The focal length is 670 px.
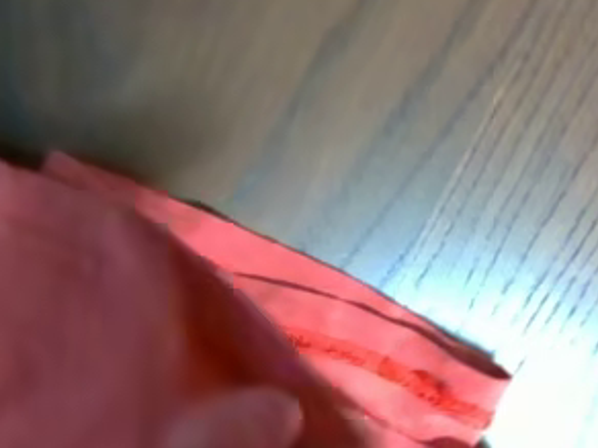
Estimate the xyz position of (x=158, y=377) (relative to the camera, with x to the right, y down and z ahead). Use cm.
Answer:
(-4.1, 4.4, 18.7)

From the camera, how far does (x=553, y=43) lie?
0.639ft

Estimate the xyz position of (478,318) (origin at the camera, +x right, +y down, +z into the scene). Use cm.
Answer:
(5.4, 2.9, 20.9)

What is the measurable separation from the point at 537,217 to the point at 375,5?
7.8 cm

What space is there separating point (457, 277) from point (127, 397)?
0.10 metres

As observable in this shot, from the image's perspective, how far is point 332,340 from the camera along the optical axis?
7.96 inches

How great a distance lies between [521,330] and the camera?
0.695 ft

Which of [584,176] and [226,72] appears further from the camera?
[584,176]

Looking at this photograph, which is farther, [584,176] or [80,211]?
[584,176]

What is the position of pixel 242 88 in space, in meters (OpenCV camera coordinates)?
(-0.016, -0.037, 0.184)

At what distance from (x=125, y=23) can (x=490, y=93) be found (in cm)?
10.2

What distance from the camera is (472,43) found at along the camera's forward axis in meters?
0.19

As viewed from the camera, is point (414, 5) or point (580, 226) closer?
point (414, 5)

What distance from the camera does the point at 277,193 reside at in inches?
7.55

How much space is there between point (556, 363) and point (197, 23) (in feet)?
0.49

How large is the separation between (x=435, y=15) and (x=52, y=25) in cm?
10.3

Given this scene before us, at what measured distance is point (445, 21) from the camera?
18.9 centimetres

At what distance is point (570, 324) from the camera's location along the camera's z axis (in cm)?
21.4

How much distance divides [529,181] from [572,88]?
0.03 m

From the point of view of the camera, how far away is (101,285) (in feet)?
0.59

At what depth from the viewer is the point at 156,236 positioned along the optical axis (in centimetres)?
18.3
